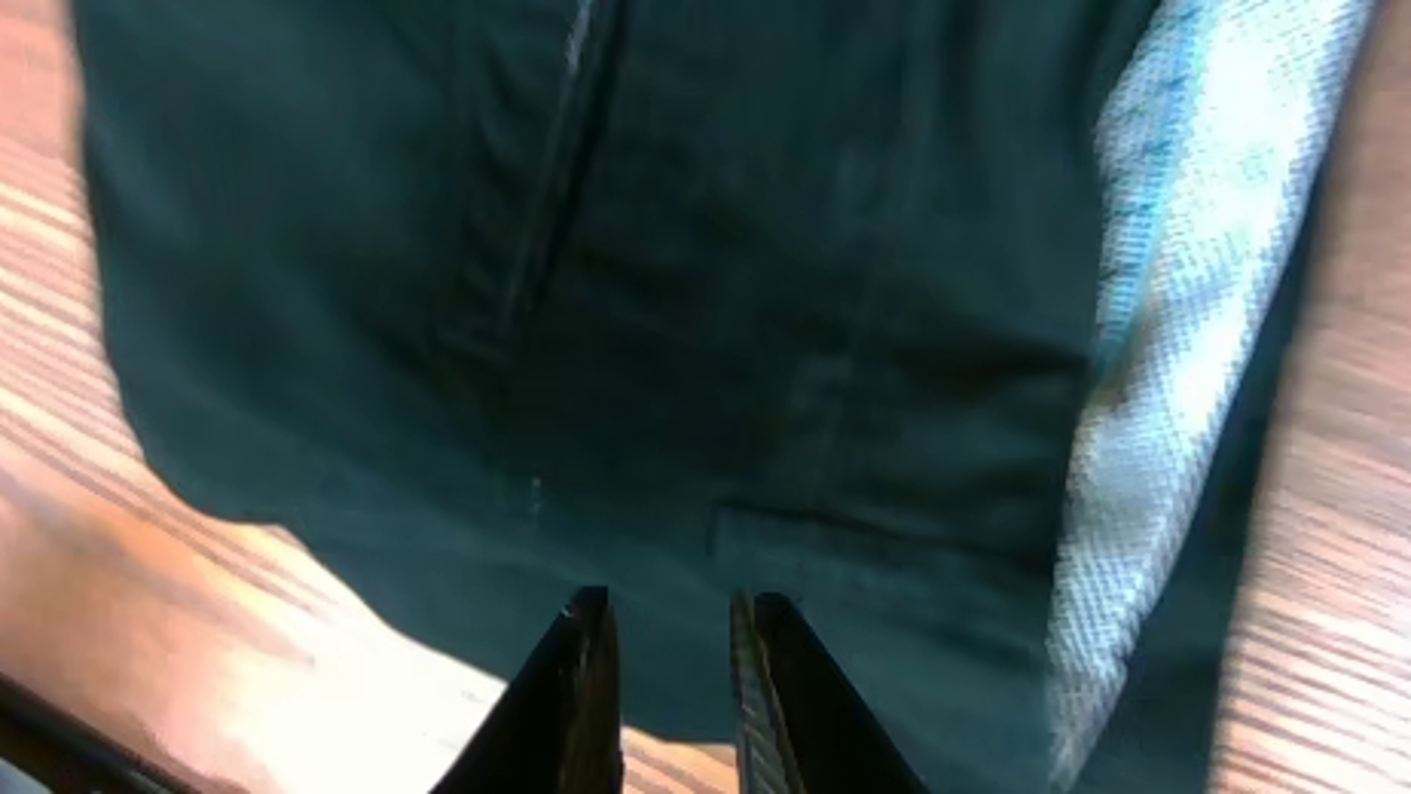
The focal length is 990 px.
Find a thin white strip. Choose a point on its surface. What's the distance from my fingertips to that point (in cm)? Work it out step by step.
Where the fingertips would meet: at (694, 635), depth ≈ 9.5 cm
Thin white strip: at (1223, 248), depth ≈ 17.3 cm
Ahead = object depth - fingertip depth = 17.3 - 9.5 = 7.8 cm
Right of the fingertips ≈ 9.3 cm
Down from the fingertips ≈ -3.9 cm
Straight-line distance = √(ahead² + right² + down²) = √(7.8² + 9.3² + (-3.9)²) = 12.7 cm
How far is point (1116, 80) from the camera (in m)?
0.17
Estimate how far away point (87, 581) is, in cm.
34.9
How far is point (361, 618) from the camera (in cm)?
29.8
